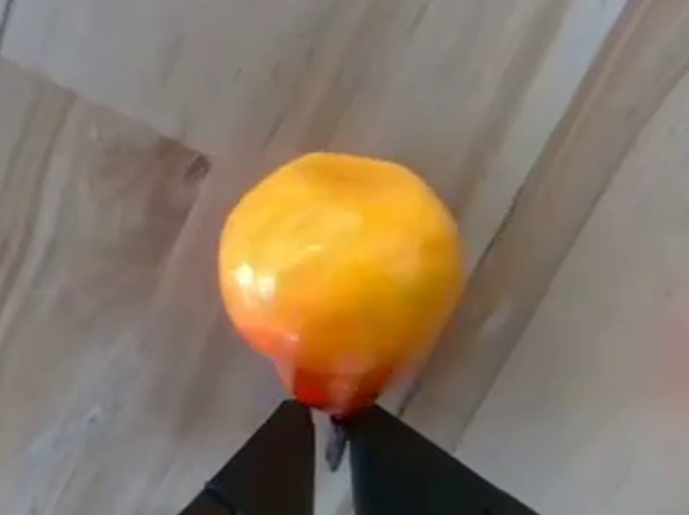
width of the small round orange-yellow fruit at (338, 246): 32 millimetres.
